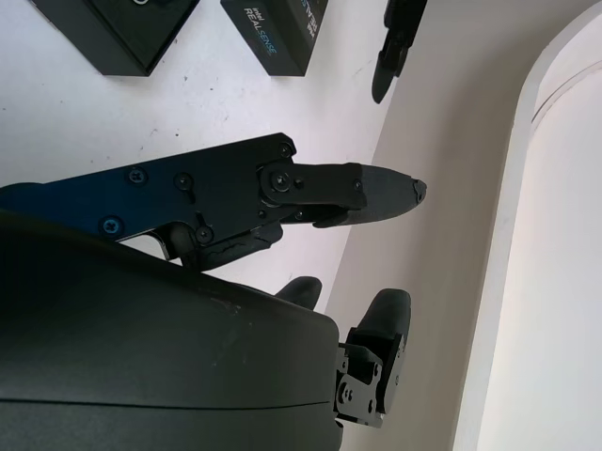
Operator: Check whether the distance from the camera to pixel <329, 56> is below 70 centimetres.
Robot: Yes
